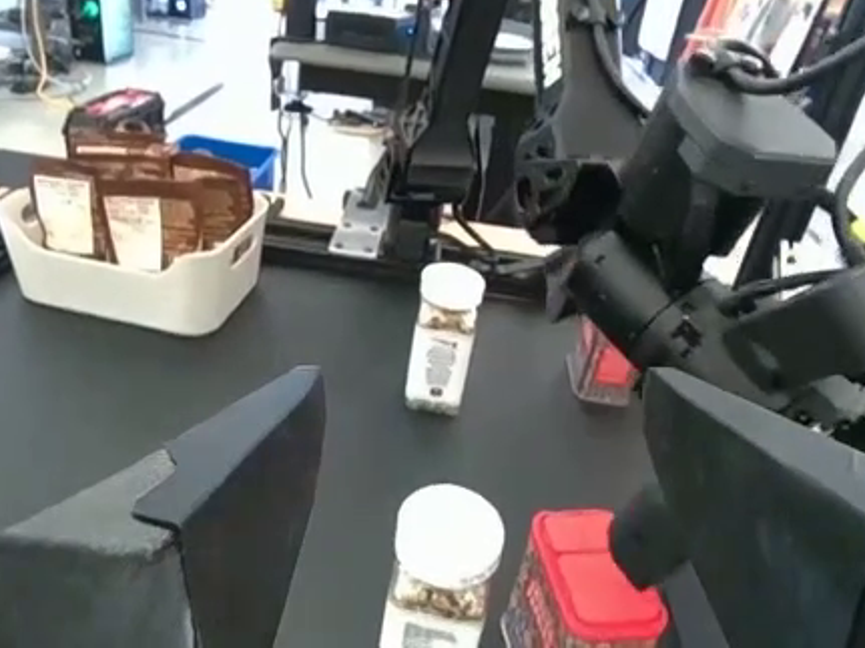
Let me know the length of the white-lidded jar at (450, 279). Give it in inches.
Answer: around 4.4in
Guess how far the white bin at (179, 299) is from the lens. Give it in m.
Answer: Roughly 0.518m from the viewpoint.
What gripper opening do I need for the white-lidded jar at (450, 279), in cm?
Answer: Looks like 4.2cm.
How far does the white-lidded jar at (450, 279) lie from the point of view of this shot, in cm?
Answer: 46.8cm or so.
